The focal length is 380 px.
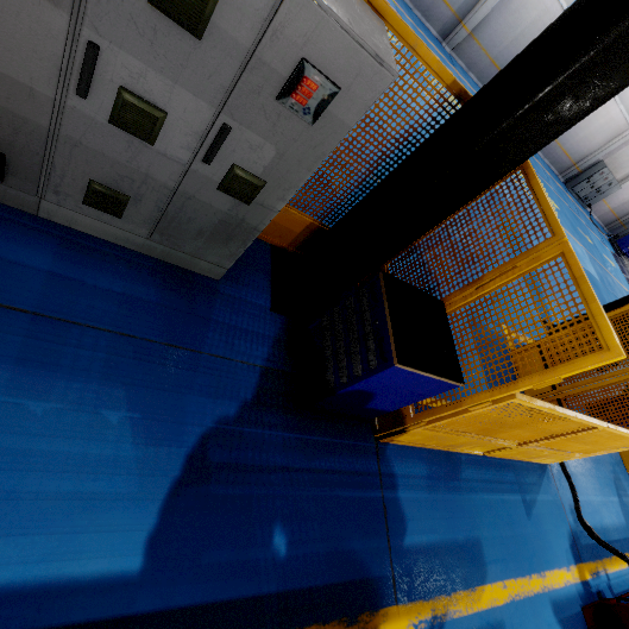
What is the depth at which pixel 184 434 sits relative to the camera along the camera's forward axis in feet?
8.90

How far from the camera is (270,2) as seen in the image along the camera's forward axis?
5.79 ft

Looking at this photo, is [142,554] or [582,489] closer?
[142,554]

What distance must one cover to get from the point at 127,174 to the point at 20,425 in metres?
1.62

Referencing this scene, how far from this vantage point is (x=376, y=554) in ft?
10.6

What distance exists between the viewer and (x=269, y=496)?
9.45 ft

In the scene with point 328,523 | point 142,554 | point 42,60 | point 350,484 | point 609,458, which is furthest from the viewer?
point 609,458

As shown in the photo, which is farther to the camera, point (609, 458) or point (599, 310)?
point (609, 458)

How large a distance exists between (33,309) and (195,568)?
195 centimetres

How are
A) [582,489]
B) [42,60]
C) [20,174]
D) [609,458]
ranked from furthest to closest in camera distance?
[609,458]
[582,489]
[20,174]
[42,60]

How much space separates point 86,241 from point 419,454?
12.4 feet

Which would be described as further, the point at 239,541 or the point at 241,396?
the point at 241,396

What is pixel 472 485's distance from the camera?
4.50 meters

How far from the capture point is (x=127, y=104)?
2091mm

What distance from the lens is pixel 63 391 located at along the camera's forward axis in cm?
239

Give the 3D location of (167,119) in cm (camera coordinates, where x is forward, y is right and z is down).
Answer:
(220, -82, -109)

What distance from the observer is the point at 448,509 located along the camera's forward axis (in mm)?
4052

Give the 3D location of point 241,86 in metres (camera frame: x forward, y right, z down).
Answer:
(2.06, -0.38, -1.20)

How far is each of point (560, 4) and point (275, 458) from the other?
72.8ft

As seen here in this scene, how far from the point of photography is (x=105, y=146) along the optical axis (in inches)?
91.6

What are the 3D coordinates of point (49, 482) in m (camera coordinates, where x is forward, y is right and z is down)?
(2.14, -1.49, 0.94)

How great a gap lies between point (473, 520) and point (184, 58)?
16.2 ft

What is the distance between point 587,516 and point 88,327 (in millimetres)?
7658
